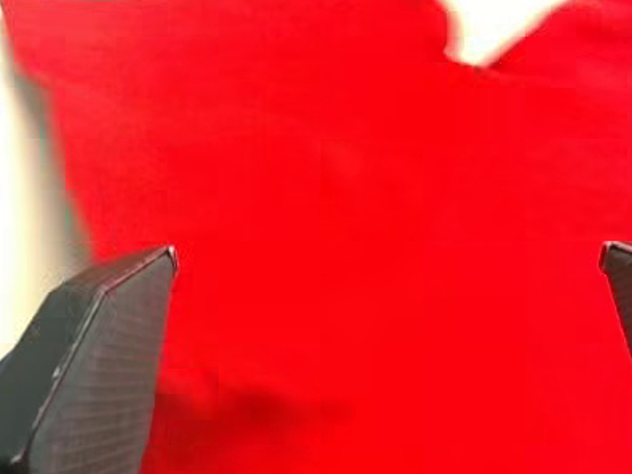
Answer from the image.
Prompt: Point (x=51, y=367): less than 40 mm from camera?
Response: No

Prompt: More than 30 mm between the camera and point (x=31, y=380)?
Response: Yes

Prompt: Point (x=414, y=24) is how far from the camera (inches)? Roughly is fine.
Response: 8 in.

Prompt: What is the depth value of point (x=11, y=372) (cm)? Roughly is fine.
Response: About 6 cm from the camera.

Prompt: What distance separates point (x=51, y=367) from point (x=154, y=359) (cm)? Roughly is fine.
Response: ~3 cm

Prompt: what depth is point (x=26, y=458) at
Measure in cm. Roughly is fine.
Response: The depth is 5 cm.

